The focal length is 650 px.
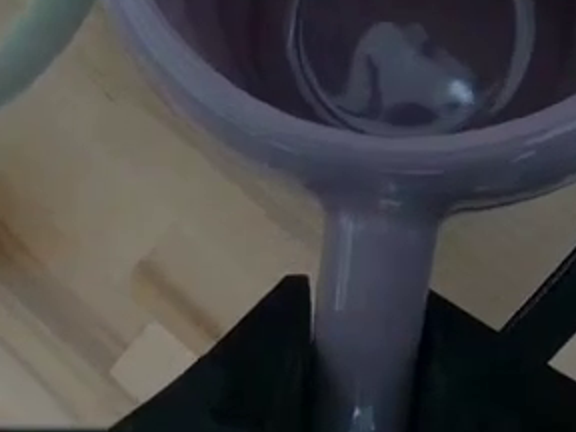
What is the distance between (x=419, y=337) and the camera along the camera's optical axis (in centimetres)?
8.5

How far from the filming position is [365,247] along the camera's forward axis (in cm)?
8.2

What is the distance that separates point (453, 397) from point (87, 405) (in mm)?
319

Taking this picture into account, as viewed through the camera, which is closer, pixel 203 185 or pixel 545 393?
pixel 545 393

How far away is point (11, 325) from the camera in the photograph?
1.170ft

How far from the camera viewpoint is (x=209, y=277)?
338 mm

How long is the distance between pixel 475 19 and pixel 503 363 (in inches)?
3.56

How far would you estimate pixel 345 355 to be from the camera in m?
0.09

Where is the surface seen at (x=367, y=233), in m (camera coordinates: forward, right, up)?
(0.082, 0.010, -0.002)

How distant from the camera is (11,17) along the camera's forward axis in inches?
13.36

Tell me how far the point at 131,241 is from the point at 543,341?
0.25 metres

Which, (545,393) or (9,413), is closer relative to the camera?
(545,393)

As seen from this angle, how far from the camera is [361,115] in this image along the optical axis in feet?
0.47

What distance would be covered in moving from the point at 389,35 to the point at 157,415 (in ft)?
0.34

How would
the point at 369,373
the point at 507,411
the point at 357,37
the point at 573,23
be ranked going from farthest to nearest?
the point at 357,37 > the point at 573,23 > the point at 369,373 > the point at 507,411

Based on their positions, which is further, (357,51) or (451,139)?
(357,51)

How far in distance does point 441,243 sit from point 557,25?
0.653 feet

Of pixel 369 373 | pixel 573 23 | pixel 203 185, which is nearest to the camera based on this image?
pixel 369 373

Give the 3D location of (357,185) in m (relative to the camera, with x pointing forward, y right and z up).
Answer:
(0.078, 0.008, 0.004)

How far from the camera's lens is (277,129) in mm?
76

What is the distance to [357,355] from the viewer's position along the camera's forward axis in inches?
3.36

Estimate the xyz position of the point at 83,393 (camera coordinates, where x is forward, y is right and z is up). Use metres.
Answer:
(0.355, -0.111, -0.096)

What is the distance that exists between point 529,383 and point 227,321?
279mm
